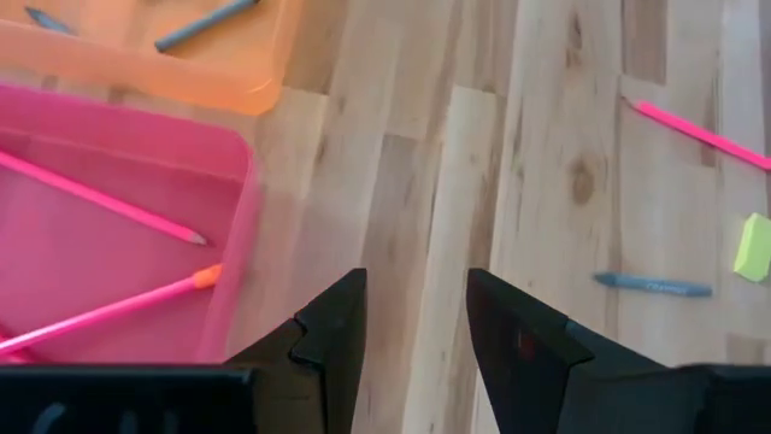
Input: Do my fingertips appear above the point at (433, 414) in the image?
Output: yes
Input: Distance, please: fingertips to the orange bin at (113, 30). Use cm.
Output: 29.4
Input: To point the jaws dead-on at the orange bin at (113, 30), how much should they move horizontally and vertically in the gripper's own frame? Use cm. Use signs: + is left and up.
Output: [20.0, 8.7]
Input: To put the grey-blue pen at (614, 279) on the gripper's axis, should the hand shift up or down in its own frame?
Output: down
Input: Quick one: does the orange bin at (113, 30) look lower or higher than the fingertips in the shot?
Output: higher
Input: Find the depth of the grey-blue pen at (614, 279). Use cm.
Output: 27.4
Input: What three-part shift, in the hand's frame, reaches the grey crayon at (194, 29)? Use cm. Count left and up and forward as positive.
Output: [14.5, 8.8, 20.0]
